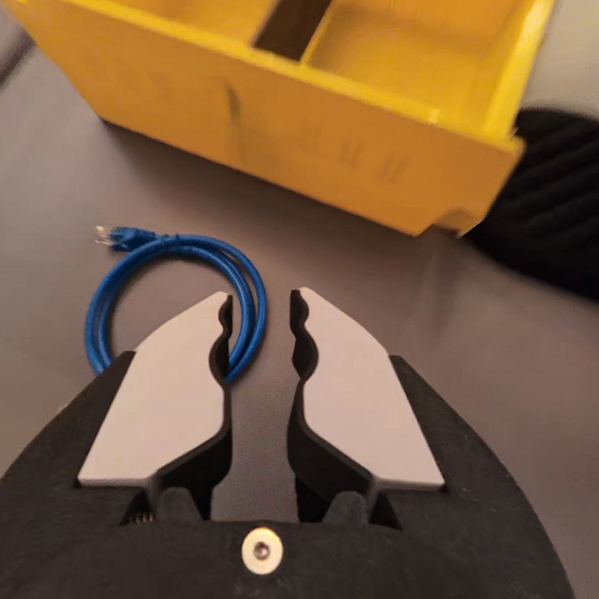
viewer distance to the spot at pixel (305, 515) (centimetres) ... 19.4
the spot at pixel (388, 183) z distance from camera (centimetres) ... 20.3
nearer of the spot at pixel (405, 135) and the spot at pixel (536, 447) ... spot at pixel (405, 135)
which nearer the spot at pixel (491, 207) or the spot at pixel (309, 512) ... spot at pixel (309, 512)
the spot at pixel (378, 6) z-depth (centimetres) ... 29.9
